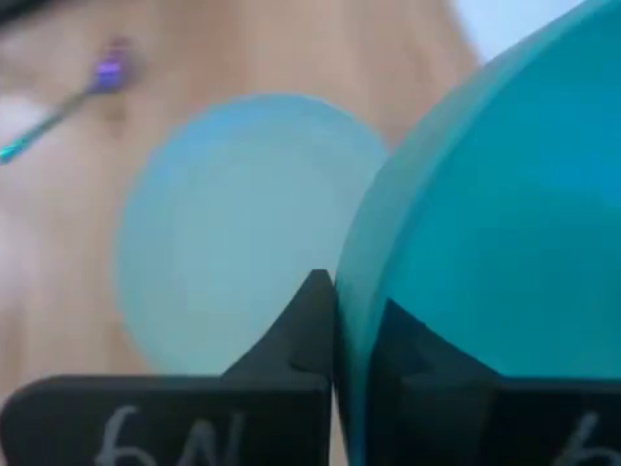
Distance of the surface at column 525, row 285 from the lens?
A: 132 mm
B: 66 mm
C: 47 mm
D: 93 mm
A
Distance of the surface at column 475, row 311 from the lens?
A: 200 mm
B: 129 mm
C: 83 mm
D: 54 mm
B
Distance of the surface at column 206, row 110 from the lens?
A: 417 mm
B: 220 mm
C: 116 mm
A
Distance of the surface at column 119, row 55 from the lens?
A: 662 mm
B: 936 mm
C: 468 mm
C
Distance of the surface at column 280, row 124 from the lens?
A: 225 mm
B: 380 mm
B
